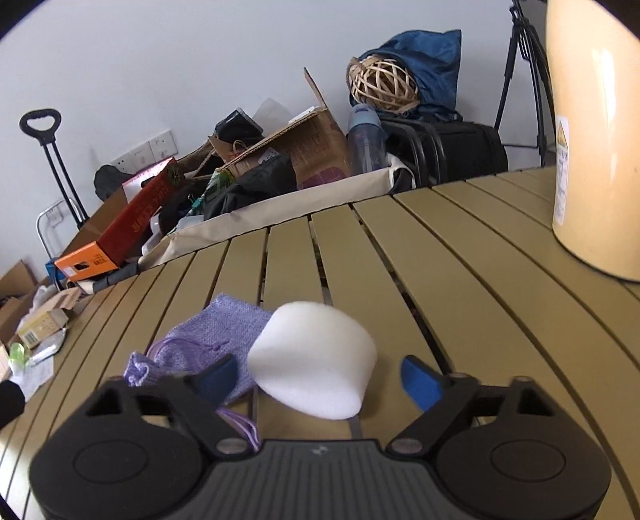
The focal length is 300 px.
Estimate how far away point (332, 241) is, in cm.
32.6
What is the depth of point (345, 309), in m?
0.228
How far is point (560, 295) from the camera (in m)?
0.167
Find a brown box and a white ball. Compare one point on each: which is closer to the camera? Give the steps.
Brown box: at (314, 141), depth ~ 51.4 cm
White ball: at (312, 358), depth ~ 11.2 cm
Compare the depths: 11.2 < 51.4
Closer to the camera: white ball
